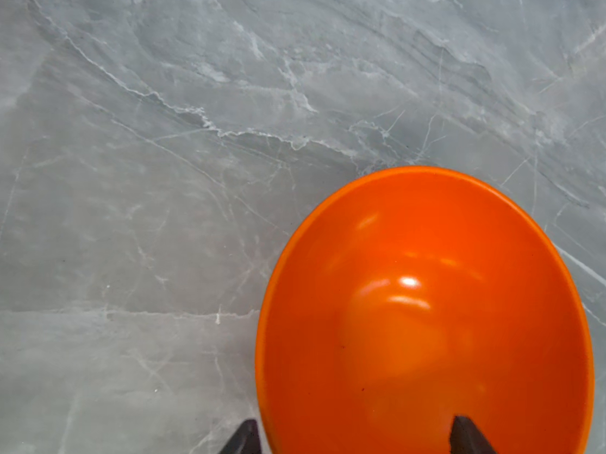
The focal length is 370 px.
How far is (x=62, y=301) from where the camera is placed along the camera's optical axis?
15.5cm

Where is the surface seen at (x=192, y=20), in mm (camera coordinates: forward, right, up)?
(191, -52, 95)

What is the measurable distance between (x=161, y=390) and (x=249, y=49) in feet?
0.49

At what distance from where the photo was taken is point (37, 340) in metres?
0.15

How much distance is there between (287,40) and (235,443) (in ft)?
0.57

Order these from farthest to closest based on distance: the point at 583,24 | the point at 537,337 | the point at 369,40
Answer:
the point at 583,24 > the point at 369,40 > the point at 537,337

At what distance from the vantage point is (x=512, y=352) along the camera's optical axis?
0.433ft

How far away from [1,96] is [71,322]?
9.3 cm

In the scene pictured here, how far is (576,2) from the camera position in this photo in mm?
230

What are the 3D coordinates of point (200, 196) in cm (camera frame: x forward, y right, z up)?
(17.0, -4.3, 1.2)

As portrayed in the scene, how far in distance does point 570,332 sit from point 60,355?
18.7 centimetres

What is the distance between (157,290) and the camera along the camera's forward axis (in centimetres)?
15.9

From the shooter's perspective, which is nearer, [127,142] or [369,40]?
[127,142]

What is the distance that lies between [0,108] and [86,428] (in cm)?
12.5

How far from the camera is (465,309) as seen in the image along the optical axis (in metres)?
0.14

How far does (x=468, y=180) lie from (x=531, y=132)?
0.376ft

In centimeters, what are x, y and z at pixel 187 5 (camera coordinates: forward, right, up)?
(19.2, -5.5, 10.3)

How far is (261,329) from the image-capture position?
105mm

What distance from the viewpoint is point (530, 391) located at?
0.12 m

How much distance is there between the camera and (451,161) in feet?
0.62

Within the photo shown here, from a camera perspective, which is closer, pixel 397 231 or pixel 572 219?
pixel 397 231

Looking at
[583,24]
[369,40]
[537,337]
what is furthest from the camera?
[583,24]
